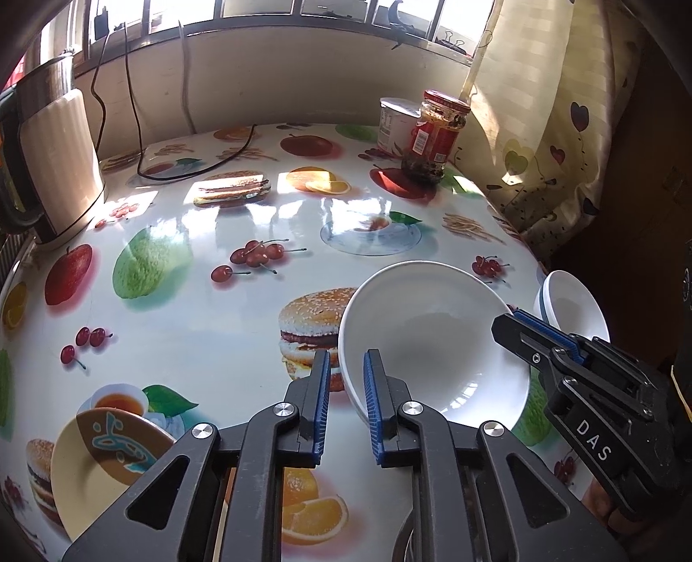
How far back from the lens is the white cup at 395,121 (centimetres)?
roughly 33.9 cm
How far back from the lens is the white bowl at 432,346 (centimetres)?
roughly 15.0 cm
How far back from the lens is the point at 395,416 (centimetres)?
roughly 7.3 cm
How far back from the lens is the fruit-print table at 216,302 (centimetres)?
roughly 19.2 cm
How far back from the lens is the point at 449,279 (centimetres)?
roughly 15.0 cm
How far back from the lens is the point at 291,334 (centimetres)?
roughly 18.9 cm
